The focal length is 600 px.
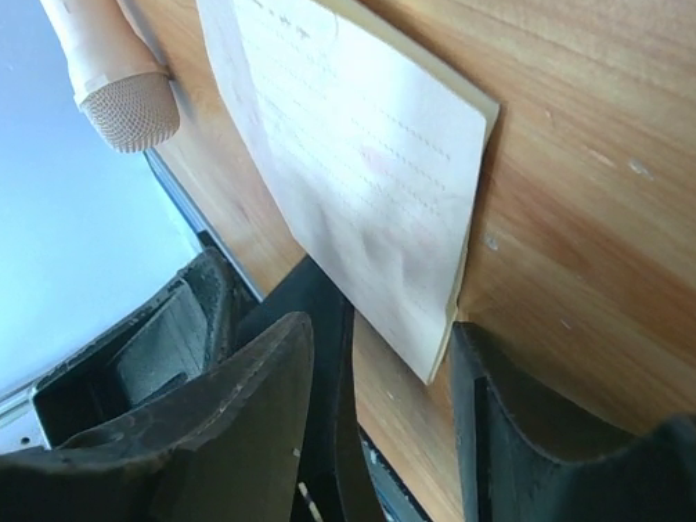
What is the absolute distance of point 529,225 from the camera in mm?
101

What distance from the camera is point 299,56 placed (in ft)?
0.478

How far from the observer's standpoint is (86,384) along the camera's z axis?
0.618 ft

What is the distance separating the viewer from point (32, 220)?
71.1cm

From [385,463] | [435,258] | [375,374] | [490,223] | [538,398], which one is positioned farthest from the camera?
[385,463]

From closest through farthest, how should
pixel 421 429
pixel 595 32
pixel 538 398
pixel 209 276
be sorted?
pixel 595 32 → pixel 538 398 → pixel 209 276 → pixel 421 429

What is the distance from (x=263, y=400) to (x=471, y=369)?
0.037 meters

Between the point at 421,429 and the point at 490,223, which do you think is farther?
the point at 421,429

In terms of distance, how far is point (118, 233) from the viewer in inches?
30.64

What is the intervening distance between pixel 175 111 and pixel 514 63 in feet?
0.902

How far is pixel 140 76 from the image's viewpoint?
31.1cm

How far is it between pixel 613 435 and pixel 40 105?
0.692 m

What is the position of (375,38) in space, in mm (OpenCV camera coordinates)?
(5, -42, 110)

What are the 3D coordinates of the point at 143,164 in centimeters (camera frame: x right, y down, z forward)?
(-24.4, -11.7, 74.0)

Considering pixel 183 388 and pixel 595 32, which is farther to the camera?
pixel 183 388

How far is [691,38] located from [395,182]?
8.0cm

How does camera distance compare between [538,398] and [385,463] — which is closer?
[538,398]

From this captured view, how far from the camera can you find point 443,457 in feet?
0.765

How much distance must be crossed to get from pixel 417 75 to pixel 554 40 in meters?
0.033

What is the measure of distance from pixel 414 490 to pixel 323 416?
0.141 metres

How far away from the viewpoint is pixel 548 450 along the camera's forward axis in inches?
2.54

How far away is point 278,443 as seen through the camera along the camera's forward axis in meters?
0.112

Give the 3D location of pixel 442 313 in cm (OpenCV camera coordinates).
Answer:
(2.5, 1.4, 15.3)
